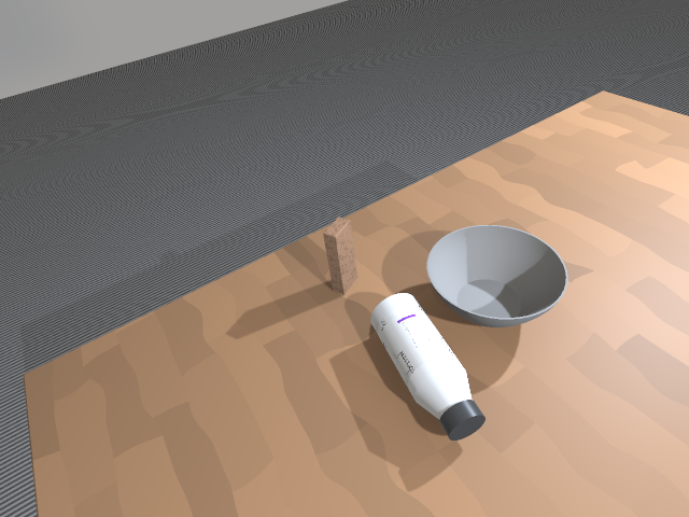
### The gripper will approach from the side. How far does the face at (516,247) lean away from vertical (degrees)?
29°

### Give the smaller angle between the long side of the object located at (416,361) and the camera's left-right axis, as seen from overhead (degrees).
69°

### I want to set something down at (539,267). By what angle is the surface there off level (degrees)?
59°

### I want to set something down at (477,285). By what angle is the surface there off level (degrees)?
1°

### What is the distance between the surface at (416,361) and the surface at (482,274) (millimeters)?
148 mm

